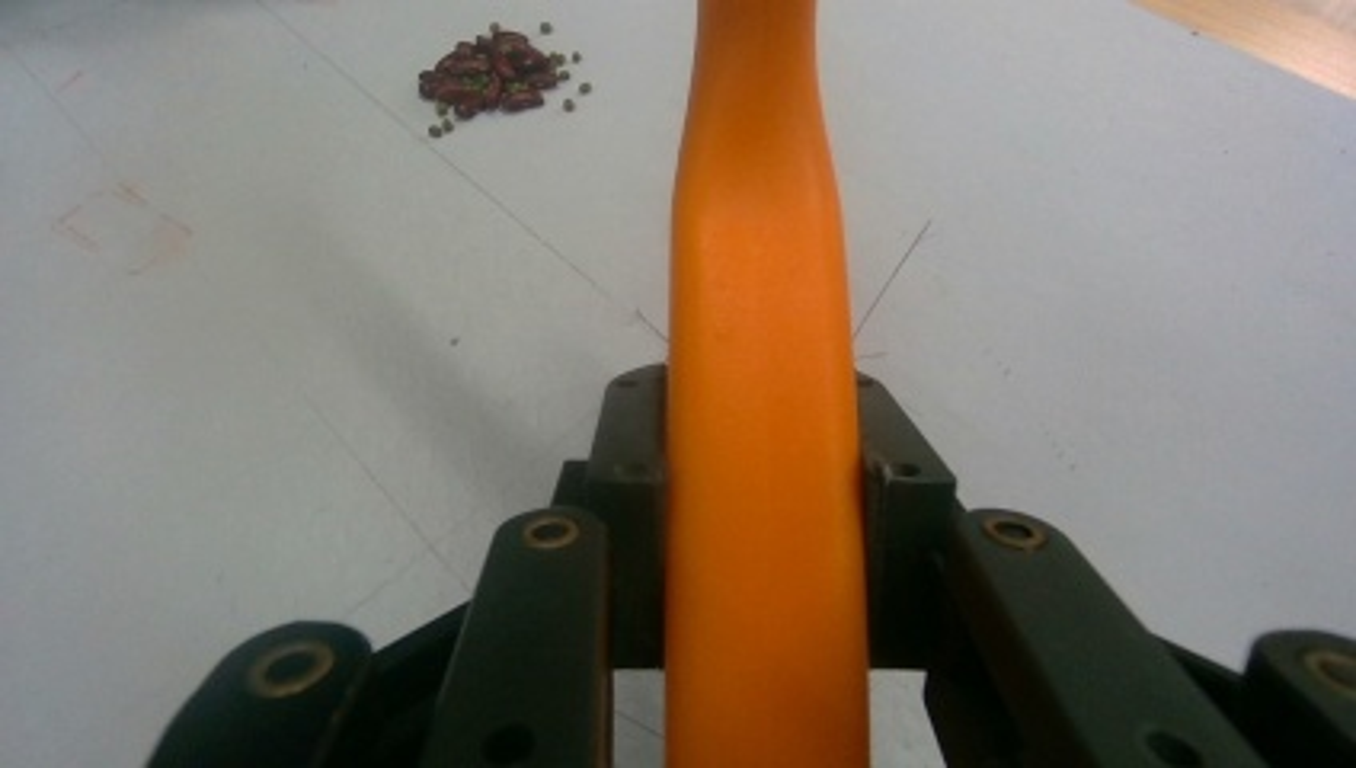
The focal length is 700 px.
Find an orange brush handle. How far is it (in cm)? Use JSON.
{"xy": [762, 321], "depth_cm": 8.8}
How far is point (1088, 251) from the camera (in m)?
0.249
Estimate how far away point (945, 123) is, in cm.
28.2
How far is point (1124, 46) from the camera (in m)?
0.313
